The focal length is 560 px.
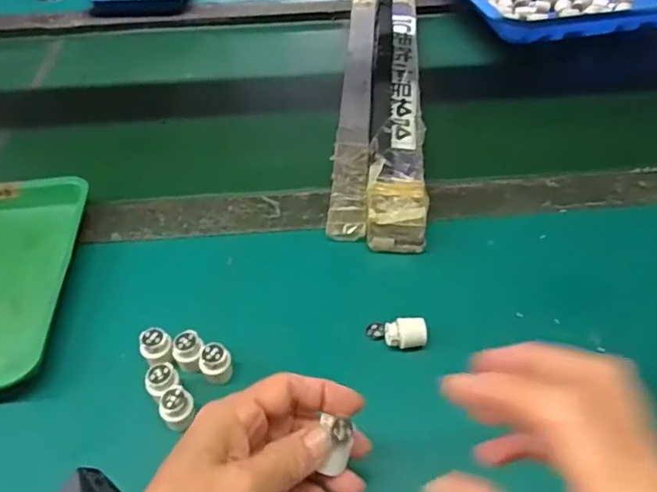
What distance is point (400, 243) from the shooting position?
47.0cm

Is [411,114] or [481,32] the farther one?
[481,32]

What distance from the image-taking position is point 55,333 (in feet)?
1.392

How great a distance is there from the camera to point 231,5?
0.839 m

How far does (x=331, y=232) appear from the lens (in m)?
0.485

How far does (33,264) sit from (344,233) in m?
0.268

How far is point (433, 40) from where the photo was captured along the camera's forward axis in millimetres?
749

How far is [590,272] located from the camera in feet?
1.499

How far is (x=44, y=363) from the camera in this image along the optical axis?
0.406 metres

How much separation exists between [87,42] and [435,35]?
19.06 inches

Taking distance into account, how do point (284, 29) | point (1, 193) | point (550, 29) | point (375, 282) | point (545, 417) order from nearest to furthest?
1. point (545, 417)
2. point (375, 282)
3. point (1, 193)
4. point (550, 29)
5. point (284, 29)

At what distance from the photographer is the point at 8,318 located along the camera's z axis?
431 mm

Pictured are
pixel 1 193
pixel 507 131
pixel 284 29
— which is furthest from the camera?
pixel 284 29

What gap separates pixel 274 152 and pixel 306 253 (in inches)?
8.27

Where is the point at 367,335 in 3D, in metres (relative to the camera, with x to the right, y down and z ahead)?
(0.029, 0.067, 0.419)

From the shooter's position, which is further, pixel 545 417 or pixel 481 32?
pixel 481 32

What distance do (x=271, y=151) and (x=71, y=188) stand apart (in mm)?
228

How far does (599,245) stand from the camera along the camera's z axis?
47.6 cm

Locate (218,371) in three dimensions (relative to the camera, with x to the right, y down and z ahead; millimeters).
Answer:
(-75, 86, 380)

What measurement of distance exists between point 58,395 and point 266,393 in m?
0.190

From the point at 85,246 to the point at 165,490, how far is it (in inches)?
11.60

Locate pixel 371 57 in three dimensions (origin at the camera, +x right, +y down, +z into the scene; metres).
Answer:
(0.053, -0.234, 0.692)

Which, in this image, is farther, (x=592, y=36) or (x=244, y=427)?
(x=592, y=36)
